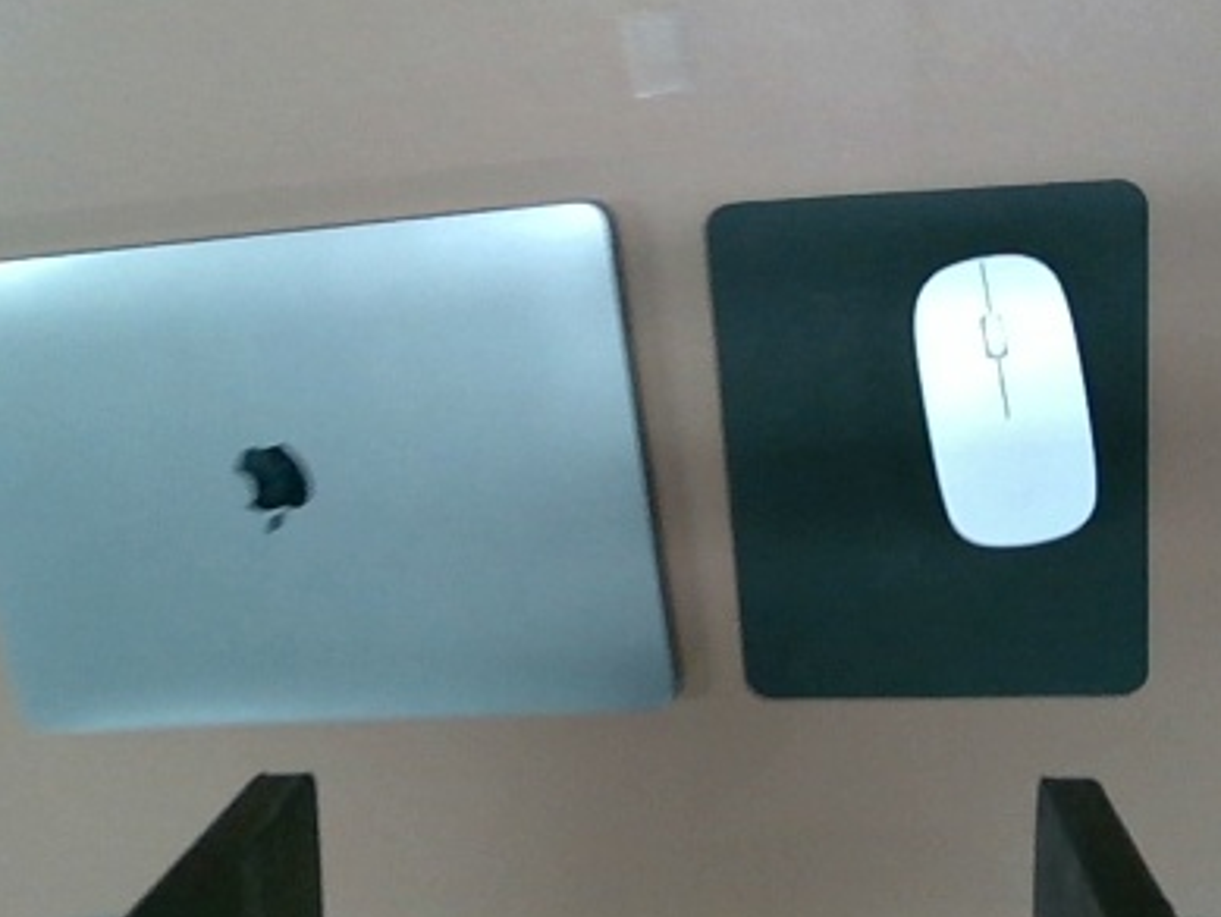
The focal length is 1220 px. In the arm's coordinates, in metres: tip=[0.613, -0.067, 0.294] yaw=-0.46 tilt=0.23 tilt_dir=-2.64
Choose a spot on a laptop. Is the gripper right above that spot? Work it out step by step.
Laptop: at (293, 491)
Where the gripper would land: (836, 288)
Error right in the picture ~ -0.223 m
Error up in the picture ~ -0.084 m
Picture right, in the arm's axes = (cos(yaw), sin(yaw)) = (cos(-0.46), sin(-0.46)) = (0.896, -0.444)
Picture up, in the arm's axes = (-sin(yaw), cos(yaw)) = (0.444, 0.896)
Move = error right * picture right + error up * picture up = -0.223 * (0.896, -0.444) + (-0.084) * (0.444, 0.896) = (-0.237, 0.024) m
New position = tip + move = (0.613, -0.067) + (-0.237, 0.024) = (0.376, -0.043) m
Distance to move = sqrt((-0.237)**2 + 0.024**2) = 0.238 m
Lined up (within 0.02 m)? 0.238 >= 0.02, so no
